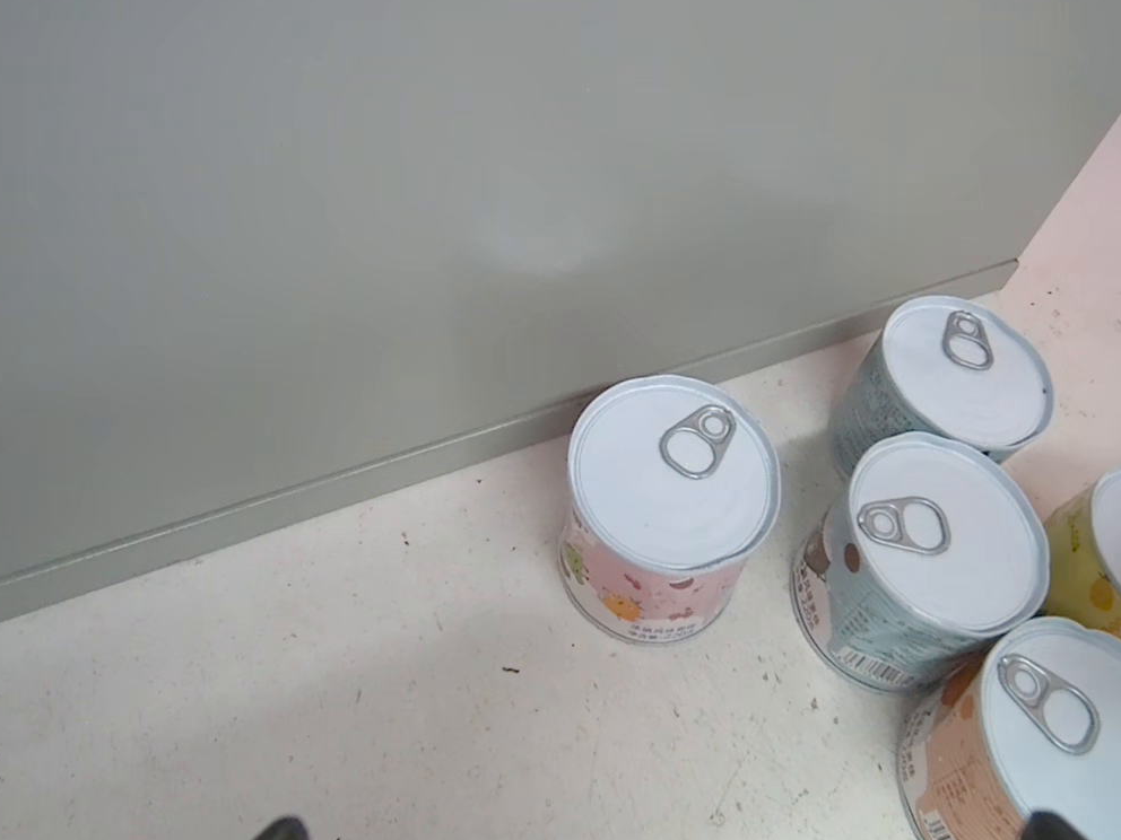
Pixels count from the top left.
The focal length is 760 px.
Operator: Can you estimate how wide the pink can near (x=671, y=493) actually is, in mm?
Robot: 70 mm.
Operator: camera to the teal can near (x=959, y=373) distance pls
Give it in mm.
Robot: 313 mm.
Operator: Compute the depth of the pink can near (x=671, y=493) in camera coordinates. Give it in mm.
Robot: 257 mm.
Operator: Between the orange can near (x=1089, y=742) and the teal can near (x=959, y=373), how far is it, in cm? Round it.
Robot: 14 cm.
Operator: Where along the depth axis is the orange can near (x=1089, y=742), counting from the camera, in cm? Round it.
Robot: 23 cm.
